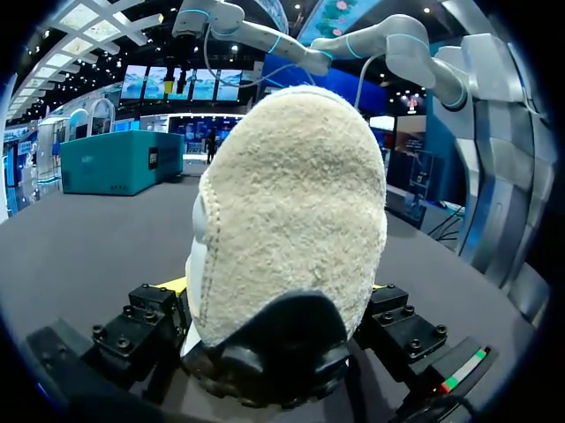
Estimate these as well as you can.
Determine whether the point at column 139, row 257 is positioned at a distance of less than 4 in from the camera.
nope
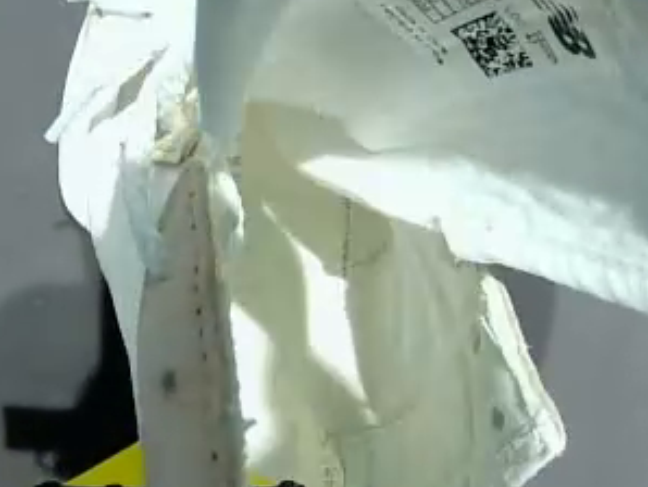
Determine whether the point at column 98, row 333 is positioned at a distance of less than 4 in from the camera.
nope
